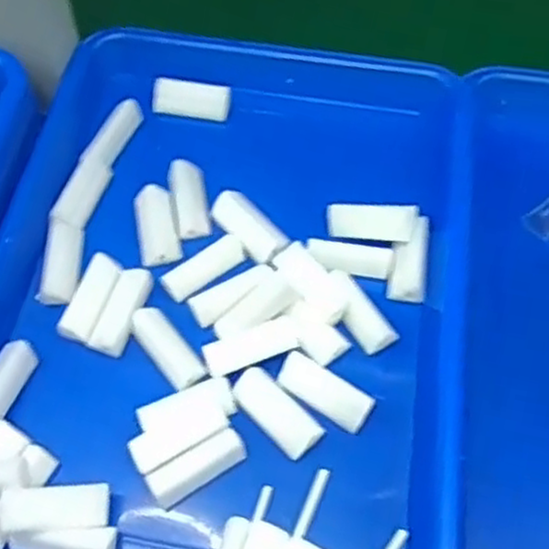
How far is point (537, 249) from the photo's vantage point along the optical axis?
16.79 inches

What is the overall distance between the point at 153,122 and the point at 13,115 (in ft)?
0.294

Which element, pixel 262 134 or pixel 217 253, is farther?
pixel 262 134

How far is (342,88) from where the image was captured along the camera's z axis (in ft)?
1.520

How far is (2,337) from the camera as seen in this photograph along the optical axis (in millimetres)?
378

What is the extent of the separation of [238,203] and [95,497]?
0.571 ft

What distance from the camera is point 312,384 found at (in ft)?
1.197

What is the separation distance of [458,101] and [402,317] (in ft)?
0.436

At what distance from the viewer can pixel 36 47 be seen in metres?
0.424

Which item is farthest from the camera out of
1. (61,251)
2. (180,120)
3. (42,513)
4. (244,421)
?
(180,120)

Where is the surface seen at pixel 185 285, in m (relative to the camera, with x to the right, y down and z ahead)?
(-0.048, 0.006, 0.396)

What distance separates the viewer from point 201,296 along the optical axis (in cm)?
39.2

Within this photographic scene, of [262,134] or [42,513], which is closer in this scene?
[42,513]

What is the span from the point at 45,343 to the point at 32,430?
0.047 meters

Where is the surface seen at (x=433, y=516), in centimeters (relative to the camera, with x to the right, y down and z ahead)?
(6.9, 10.5, 32.8)

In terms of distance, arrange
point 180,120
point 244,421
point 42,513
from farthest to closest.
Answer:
point 180,120 → point 244,421 → point 42,513

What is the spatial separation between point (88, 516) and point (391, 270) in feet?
0.649

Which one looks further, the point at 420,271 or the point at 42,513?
the point at 420,271

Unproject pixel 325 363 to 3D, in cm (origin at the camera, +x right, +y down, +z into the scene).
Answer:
(2.6, 4.5, 37.3)

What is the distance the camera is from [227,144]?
1.524ft

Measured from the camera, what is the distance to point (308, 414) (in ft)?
1.187

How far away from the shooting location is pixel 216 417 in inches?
13.91

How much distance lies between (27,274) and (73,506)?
5.22 inches
